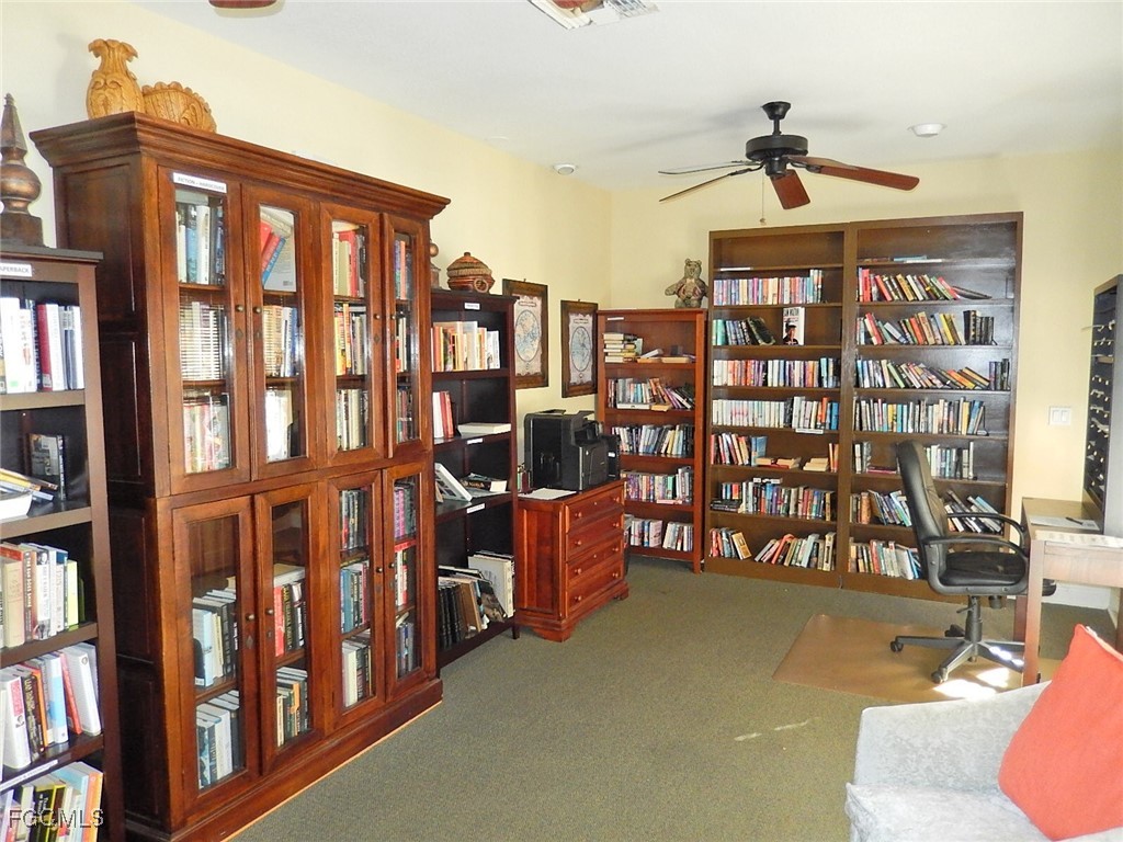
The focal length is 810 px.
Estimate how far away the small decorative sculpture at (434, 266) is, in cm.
374.6
